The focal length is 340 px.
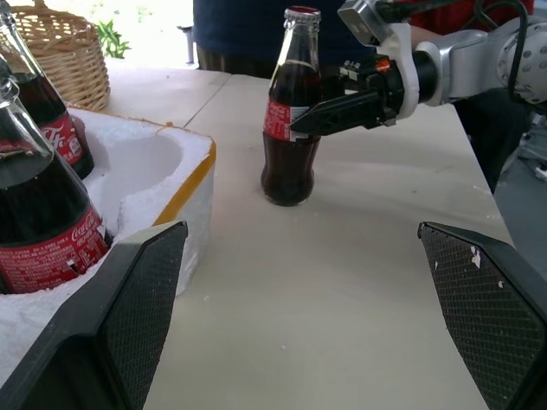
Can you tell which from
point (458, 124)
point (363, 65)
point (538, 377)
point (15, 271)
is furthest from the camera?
point (458, 124)

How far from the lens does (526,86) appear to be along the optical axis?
0.952 feet

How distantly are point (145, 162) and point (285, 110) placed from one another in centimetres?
12.2

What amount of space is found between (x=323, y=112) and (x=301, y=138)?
32mm

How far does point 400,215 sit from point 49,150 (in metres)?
0.307

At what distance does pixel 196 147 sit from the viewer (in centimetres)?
24.2

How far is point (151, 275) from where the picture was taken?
0.077m

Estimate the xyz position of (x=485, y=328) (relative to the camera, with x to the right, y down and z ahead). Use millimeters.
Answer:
(45, 27, 72)

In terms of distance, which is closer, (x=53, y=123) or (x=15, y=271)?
(x=15, y=271)

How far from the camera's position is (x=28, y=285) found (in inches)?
6.19

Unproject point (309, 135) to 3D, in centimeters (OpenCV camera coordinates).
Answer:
(3.2, -6.2, 30.2)

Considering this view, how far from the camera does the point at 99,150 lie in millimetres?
257

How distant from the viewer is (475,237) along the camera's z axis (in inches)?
3.18

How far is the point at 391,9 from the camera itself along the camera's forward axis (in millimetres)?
259

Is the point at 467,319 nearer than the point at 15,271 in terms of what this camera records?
Yes

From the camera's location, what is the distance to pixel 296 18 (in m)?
0.259

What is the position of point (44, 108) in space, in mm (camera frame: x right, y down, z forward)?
(-153, -65, 225)

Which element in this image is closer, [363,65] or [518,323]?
[518,323]

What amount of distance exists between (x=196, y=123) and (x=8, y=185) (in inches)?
14.35

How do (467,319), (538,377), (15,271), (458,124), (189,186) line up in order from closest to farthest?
1. (538,377)
2. (467,319)
3. (15,271)
4. (189,186)
5. (458,124)

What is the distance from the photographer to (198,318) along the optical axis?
0.809 feet

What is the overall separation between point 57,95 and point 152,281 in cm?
22.2

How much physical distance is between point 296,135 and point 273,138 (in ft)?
0.071
